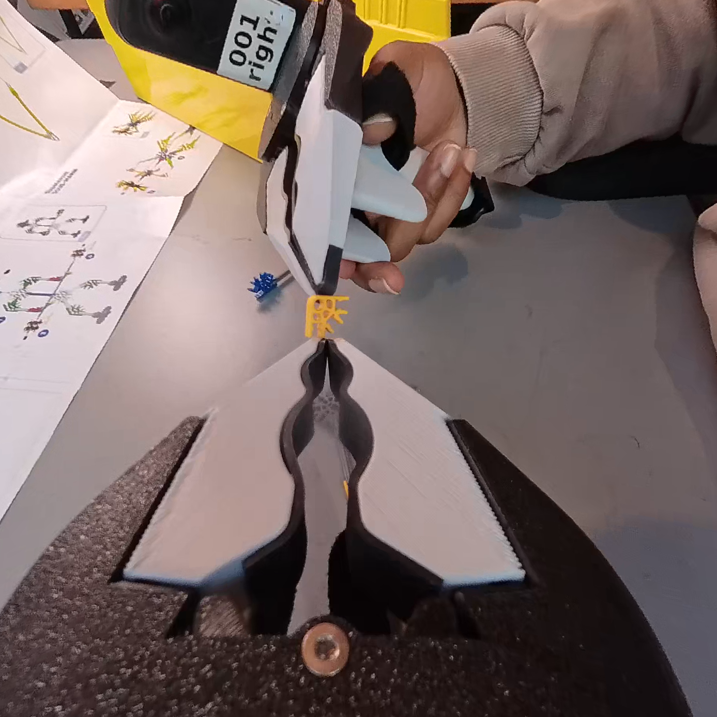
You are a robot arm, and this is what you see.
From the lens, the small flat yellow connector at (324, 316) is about 5.8 in away.
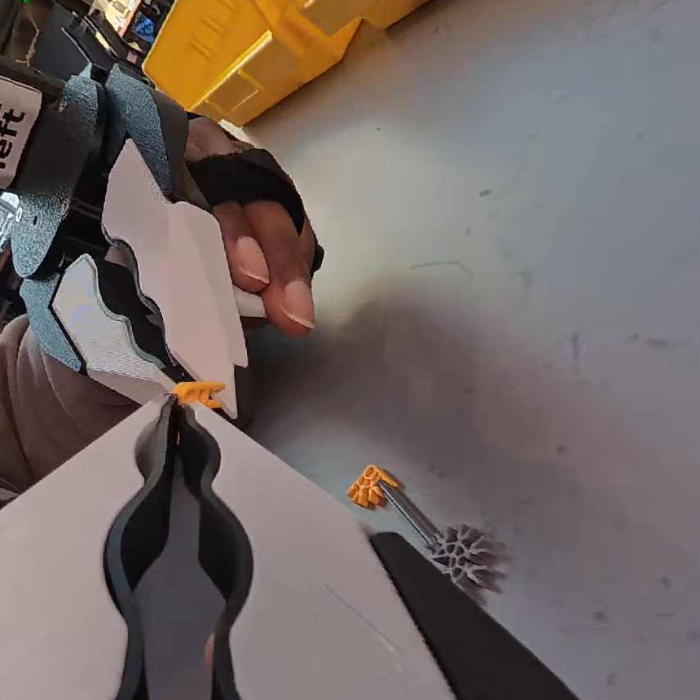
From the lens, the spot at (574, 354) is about 7.8 in away.
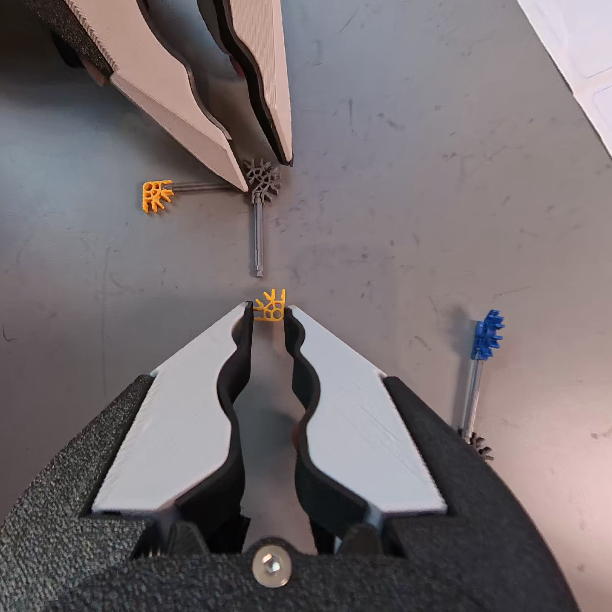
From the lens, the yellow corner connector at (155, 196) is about 6.6 in away.
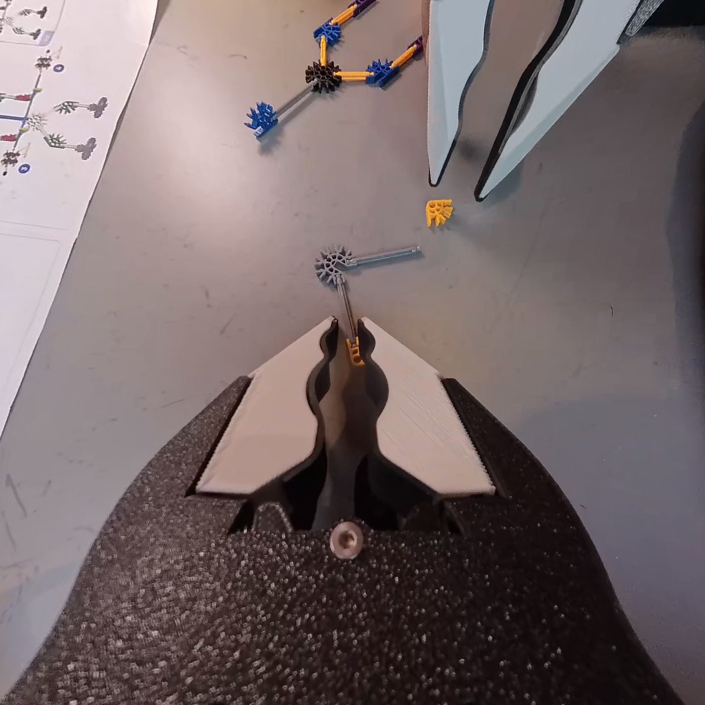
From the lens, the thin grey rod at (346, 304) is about 6.2 in away.
